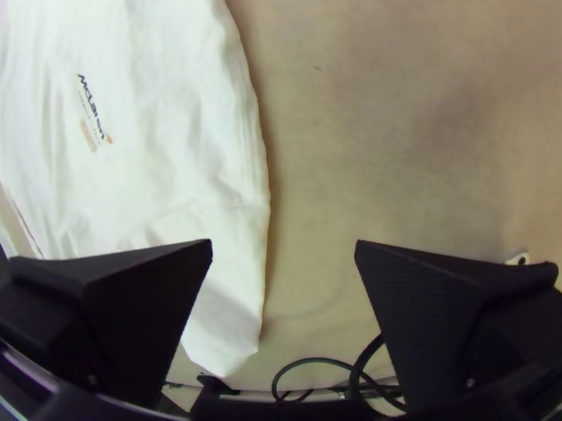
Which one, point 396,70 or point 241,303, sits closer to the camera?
point 396,70

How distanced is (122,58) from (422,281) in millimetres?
241

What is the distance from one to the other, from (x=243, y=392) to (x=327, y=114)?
381 millimetres

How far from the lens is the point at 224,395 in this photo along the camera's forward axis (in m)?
0.33

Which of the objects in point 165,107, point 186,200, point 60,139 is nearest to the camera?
point 165,107

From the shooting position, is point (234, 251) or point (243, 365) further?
point (243, 365)

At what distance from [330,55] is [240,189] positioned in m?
0.10

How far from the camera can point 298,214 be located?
0.582 feet

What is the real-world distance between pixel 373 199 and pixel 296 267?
77 mm

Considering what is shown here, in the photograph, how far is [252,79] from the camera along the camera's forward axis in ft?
0.48

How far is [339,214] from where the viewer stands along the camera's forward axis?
169mm

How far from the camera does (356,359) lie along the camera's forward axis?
22.9 cm

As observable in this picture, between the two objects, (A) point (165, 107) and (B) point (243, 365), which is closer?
(A) point (165, 107)

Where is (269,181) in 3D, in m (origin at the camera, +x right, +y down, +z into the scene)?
(-0.007, -0.019, 0.173)

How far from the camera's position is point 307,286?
0.663 ft

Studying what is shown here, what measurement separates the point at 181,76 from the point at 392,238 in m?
0.18

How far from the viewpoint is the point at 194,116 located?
0.17 meters

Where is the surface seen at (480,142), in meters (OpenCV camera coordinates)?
(0.120, -0.037, 0.124)

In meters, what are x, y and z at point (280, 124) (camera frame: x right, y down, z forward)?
(0.000, -0.052, 0.155)

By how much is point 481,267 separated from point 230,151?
0.499ft

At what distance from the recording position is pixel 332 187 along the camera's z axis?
0.535ft

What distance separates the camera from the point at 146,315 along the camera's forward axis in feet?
0.22

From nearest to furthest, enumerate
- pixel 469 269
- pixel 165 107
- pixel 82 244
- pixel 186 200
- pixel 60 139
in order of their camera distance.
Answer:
pixel 469 269 → pixel 165 107 → pixel 186 200 → pixel 60 139 → pixel 82 244
